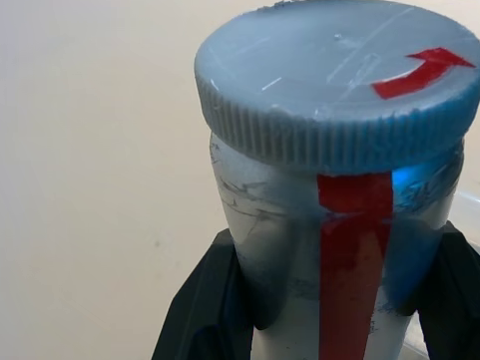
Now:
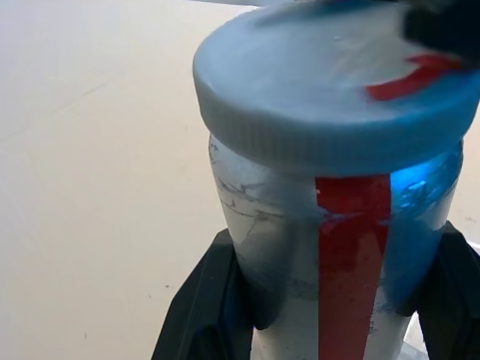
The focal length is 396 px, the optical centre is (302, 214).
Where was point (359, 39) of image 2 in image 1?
moved
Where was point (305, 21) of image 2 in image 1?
moved
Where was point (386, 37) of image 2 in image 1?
moved
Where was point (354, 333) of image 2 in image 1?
on the gripper
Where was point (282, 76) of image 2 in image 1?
moved
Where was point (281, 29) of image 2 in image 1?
moved
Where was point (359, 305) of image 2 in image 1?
on the gripper
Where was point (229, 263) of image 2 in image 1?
on the gripper
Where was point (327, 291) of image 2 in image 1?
on the gripper
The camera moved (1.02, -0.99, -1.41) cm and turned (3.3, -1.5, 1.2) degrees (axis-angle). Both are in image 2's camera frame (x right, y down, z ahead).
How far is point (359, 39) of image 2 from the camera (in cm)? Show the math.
Same point in image 1: it moved, so can't triangulate
Depth ≈ 7.2 cm
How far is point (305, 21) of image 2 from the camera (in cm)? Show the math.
Same point in image 1: it moved, so can't triangulate
Depth ≈ 7.8 cm
